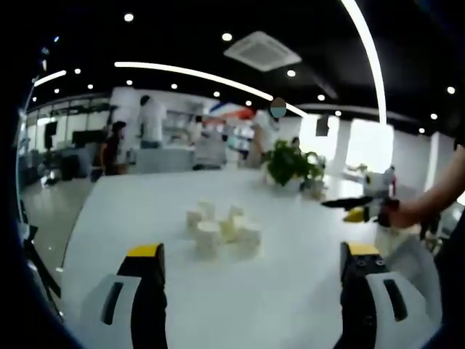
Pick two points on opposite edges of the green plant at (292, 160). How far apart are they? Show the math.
Physical size ≈ 31.6 cm
Opposite edges: (266, 166), (317, 155)
Size in the image = √((317 − 266)² + (166 − 155)²) = 52 px
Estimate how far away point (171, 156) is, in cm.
105.5
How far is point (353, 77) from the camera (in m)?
2.260
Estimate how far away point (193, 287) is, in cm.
23.4
